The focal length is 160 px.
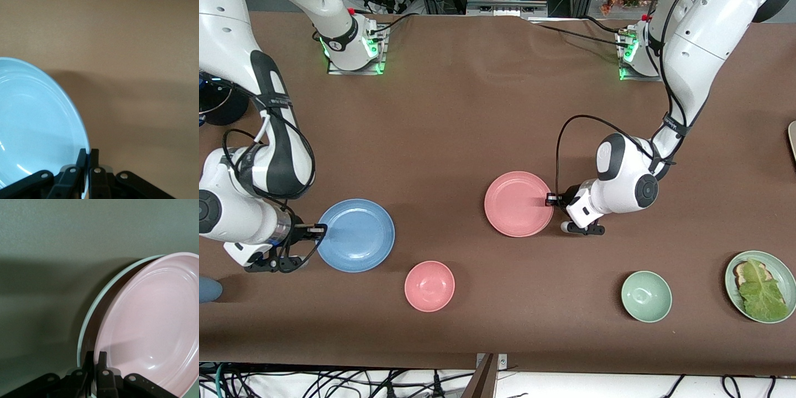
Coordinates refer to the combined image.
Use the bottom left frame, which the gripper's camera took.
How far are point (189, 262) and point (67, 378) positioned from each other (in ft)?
0.530

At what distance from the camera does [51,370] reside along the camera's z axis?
0.558 feet

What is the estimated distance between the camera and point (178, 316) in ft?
0.645

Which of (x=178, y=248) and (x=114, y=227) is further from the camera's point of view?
(x=178, y=248)

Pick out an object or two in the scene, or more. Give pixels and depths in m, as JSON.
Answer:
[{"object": "pink plate", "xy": [167, 323], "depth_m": 0.193}, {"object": "beige plate", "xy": [96, 309], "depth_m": 0.159}]

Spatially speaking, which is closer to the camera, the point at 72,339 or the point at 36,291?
the point at 36,291

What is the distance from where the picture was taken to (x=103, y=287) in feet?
0.558

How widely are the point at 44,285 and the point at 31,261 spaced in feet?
0.076

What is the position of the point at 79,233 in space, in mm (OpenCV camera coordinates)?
(-18, -59, 146)

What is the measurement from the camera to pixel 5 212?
0.391 ft

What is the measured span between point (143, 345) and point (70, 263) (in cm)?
12.5

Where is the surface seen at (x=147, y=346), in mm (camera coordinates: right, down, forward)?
(59, 58, 191)

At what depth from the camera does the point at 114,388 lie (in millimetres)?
93

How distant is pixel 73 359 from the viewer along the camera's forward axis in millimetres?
179

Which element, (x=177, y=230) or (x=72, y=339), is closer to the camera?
(x=72, y=339)

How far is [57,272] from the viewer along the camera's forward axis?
0.146 metres

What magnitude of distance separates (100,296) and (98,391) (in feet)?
0.288

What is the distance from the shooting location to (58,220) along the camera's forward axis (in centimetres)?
13.5
